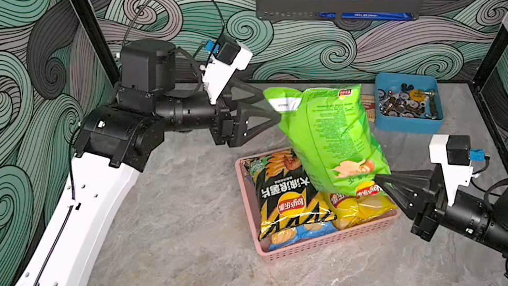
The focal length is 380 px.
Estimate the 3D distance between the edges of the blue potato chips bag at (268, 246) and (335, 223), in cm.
16.1
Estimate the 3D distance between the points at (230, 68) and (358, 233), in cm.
55.3
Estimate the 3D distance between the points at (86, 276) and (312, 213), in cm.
48.1
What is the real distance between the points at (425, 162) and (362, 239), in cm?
30.0
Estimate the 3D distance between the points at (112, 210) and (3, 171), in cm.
47.8
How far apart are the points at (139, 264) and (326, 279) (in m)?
0.42
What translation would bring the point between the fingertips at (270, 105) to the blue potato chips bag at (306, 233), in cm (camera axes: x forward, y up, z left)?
25.2, -28.5, -7.5
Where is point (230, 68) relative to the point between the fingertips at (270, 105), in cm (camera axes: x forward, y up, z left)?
-8.1, 5.0, 5.4
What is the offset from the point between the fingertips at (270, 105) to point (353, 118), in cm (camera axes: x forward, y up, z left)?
-10.0, -2.0, -11.4
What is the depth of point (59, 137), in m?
0.96
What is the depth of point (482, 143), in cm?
108.6
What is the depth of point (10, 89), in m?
0.79
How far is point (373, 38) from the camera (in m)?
1.16
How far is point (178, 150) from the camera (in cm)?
107.0
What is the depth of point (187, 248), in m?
0.89
